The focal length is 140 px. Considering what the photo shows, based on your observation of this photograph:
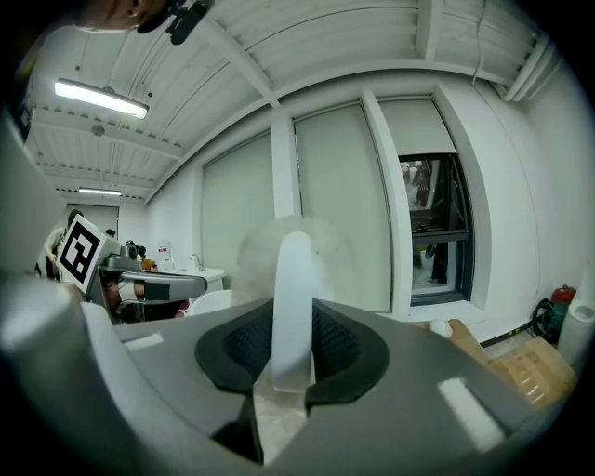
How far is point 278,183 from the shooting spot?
4.366 ft

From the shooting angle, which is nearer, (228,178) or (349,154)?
(349,154)

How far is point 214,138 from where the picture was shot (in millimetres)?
1795

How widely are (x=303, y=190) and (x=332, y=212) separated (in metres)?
0.382

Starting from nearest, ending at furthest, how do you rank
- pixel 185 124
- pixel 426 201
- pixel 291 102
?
pixel 426 201, pixel 291 102, pixel 185 124

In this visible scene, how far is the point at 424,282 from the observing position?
1092 mm

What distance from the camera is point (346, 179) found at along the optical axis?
1.232 meters

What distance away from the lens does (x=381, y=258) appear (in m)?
1.104

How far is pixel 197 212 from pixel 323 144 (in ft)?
7.073

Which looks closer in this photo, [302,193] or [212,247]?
[302,193]

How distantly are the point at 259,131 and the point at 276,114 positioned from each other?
13.96 inches

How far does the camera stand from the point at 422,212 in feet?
3.505

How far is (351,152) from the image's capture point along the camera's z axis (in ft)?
3.956

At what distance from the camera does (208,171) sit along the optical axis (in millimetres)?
2060

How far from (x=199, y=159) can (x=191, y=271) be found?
6.007 feet

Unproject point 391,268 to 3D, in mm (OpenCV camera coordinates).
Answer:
(814, 300, 1064)

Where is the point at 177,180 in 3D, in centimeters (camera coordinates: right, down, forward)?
(-251.5, -110.2, 231.0)
